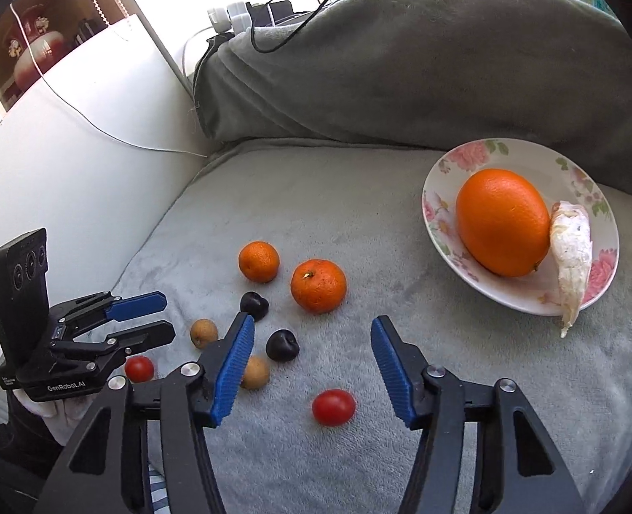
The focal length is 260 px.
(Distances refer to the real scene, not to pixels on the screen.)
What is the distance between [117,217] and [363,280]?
42.2 cm

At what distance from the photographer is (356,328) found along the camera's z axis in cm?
17.5

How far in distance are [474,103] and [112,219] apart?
1.767 ft

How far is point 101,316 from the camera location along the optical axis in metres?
0.166

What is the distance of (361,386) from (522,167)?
23.5 centimetres

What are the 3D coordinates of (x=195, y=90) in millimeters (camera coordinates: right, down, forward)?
(-200, -280, 335)

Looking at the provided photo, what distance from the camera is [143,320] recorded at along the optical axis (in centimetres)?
26.2

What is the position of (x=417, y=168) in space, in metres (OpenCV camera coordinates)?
(0.107, -0.093, 0.248)

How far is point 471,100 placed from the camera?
0.183 meters

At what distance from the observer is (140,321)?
0.263m

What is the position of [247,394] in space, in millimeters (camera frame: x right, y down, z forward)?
(-50, 102, 168)

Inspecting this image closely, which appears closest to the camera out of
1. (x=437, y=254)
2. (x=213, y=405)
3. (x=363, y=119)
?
(x=213, y=405)

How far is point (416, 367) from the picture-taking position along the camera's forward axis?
79mm

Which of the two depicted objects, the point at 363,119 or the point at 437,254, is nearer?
the point at 437,254

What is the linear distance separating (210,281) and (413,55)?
30.2cm

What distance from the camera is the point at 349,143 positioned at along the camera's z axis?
1.063ft

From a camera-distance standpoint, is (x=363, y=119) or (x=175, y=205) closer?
(x=363, y=119)

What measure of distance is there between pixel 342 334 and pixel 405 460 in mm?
98

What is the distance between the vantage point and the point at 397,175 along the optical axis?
0.253 m

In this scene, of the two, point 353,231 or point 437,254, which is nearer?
point 437,254

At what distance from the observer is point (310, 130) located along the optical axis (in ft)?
1.120

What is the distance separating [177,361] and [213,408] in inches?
7.50

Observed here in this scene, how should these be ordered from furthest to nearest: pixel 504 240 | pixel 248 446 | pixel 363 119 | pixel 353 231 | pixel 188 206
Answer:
pixel 188 206 → pixel 363 119 → pixel 353 231 → pixel 248 446 → pixel 504 240
